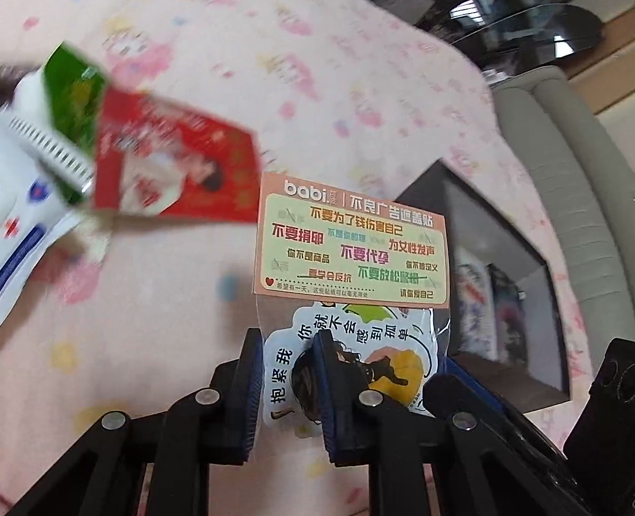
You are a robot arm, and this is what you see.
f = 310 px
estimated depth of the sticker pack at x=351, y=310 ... 14 cm
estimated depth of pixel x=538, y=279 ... 44 cm
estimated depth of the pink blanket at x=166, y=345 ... 16 cm
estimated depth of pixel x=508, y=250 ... 43 cm
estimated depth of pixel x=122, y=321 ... 15 cm
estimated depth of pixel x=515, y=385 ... 26 cm
